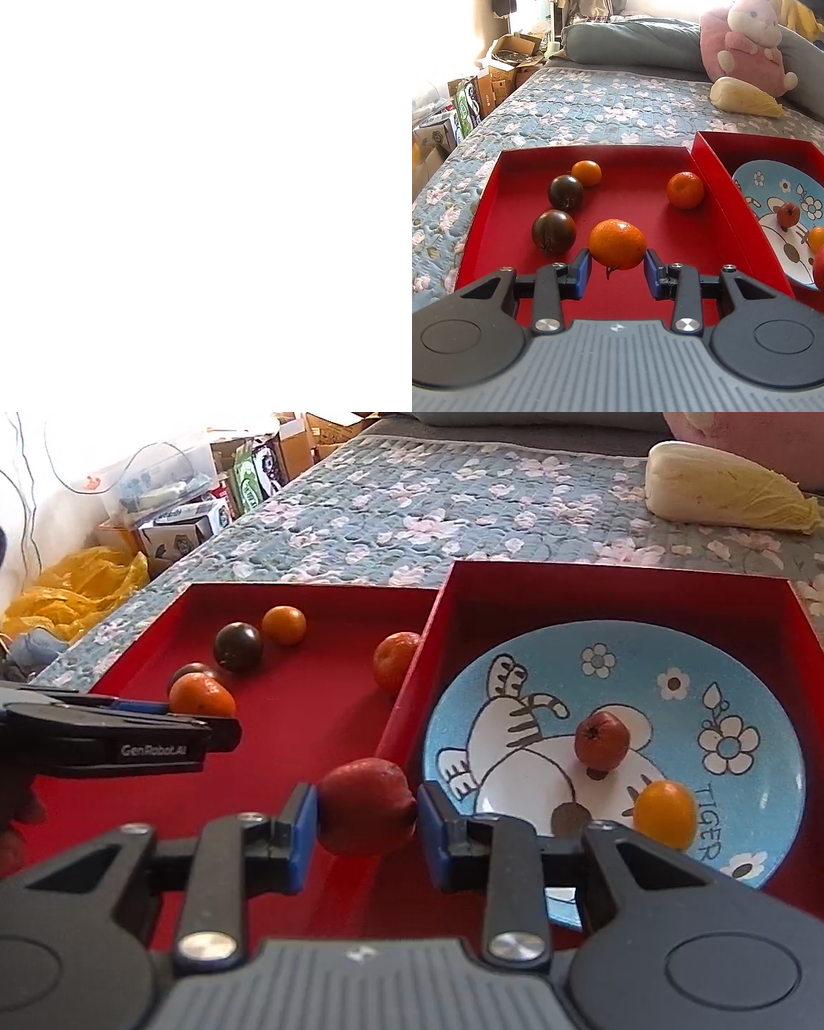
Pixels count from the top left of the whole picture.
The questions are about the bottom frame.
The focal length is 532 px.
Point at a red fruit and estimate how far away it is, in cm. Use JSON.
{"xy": [366, 806], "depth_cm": 13.1}
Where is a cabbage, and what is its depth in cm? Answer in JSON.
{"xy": [726, 490], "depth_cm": 40.1}
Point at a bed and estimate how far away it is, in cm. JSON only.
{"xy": [427, 513], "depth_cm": 54.8}
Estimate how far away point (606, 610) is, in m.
0.31
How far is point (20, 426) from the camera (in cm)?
105.4
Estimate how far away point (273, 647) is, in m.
0.41
